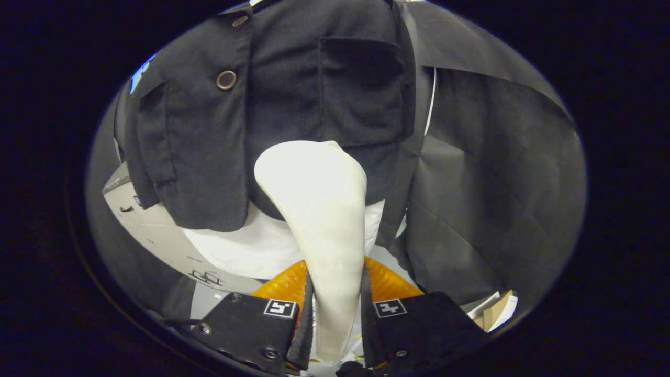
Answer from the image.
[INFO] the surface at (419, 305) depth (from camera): 6.1 cm
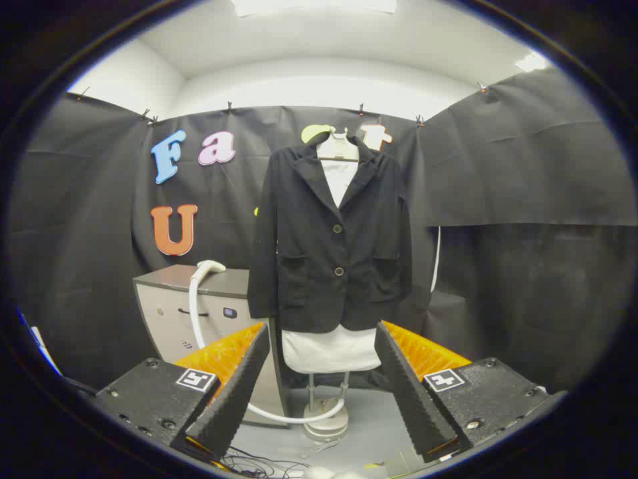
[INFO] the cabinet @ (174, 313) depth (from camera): 56.1 cm
